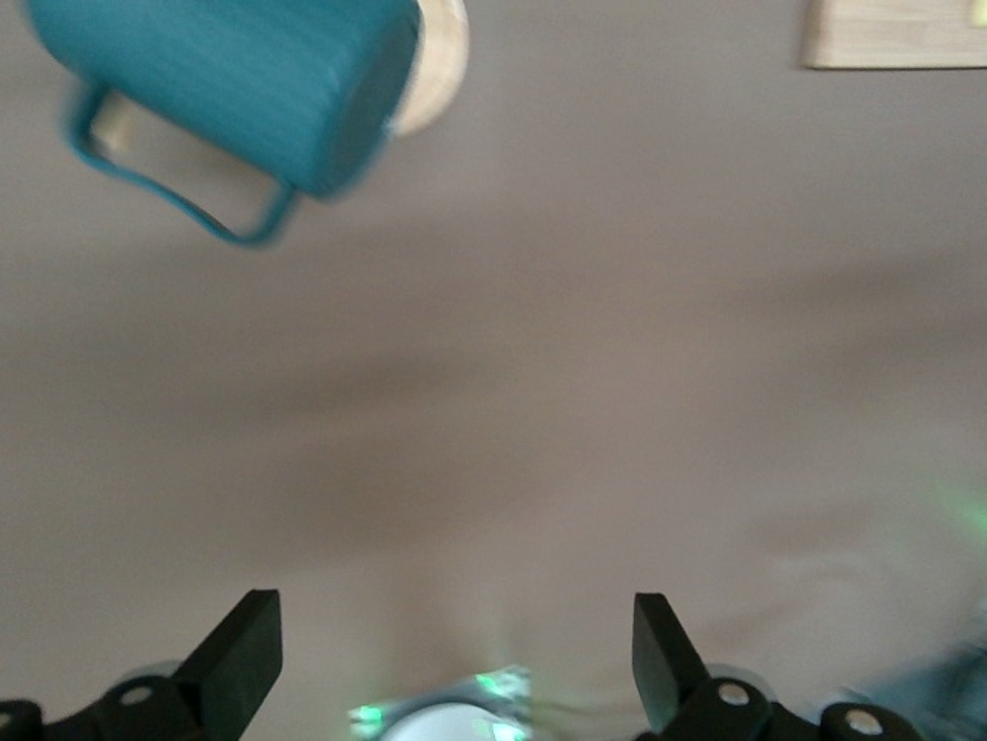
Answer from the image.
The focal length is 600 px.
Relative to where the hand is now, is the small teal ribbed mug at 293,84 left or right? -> left
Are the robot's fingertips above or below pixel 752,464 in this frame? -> below
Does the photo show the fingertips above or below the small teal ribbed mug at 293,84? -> below
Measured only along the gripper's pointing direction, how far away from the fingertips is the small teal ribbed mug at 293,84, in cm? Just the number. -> 5.5
